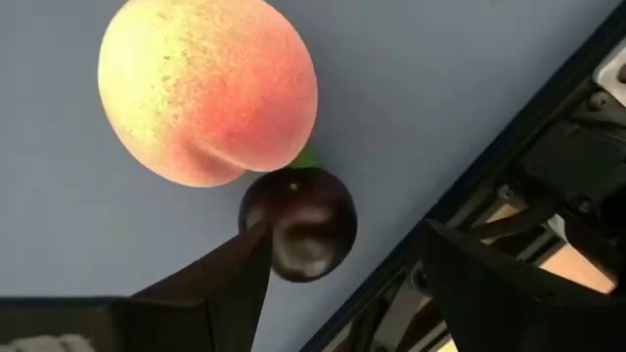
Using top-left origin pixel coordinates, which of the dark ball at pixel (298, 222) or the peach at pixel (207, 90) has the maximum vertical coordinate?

the dark ball

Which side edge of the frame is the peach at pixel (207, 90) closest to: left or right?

left

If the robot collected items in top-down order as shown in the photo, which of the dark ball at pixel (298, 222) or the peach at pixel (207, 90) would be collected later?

the dark ball

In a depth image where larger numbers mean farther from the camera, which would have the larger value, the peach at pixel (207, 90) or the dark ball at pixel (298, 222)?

the dark ball

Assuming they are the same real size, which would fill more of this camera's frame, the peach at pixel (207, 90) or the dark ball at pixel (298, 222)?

the peach

